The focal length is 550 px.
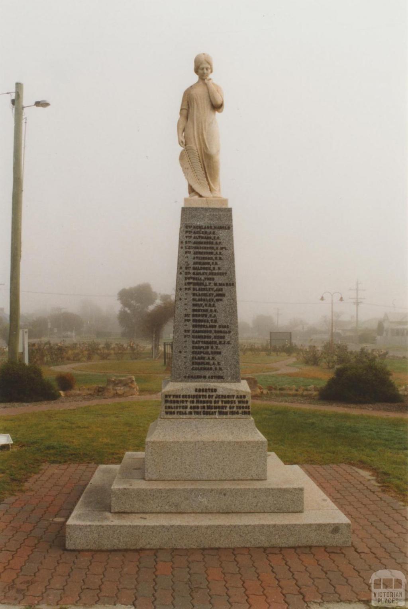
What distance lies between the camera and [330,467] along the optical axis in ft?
26.4

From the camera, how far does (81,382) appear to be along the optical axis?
690 inches

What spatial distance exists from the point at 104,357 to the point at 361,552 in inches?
611

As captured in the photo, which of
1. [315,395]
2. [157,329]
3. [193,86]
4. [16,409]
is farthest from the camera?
[157,329]

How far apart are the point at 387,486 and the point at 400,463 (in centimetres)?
137

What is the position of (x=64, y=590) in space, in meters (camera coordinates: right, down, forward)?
(-1.08, 2.22, 4.23)

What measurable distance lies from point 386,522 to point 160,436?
2.57 m

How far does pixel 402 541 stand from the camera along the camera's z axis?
5.29 m

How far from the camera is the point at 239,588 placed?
4293 mm

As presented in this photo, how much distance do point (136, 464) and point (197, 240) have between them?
2.61 metres

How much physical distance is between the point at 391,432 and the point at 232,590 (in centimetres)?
716

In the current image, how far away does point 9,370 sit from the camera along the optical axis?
1478cm

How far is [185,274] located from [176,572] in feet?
9.82

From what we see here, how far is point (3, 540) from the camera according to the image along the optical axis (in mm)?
5152

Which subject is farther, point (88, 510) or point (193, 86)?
point (193, 86)

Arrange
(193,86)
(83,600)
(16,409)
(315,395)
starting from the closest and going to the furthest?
(83,600)
(193,86)
(16,409)
(315,395)

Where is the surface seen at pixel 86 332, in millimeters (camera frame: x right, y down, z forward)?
(-4366, 1034, 20234)

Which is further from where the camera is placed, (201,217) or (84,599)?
(201,217)

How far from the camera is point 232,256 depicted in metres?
6.12

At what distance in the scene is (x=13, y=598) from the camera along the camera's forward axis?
4109 mm

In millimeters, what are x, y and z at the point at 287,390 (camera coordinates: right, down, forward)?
(2643, 2738, 17281)

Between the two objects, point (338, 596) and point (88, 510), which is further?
point (88, 510)

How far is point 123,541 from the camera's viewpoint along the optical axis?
4.95 metres
